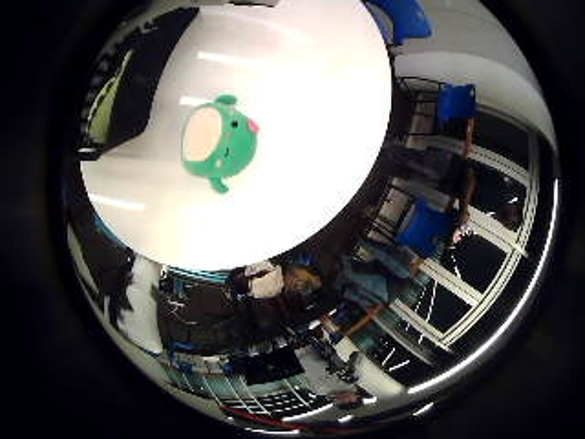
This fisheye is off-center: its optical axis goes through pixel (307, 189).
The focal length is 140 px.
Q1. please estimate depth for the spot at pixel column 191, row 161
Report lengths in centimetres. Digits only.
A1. 15.1

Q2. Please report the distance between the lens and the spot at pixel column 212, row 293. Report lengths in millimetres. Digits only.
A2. 1029

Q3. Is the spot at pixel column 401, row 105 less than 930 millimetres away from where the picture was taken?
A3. No

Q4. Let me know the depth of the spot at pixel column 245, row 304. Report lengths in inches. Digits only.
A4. 42.1

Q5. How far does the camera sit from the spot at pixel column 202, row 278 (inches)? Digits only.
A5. 14.0

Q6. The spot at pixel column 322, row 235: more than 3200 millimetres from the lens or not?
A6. No

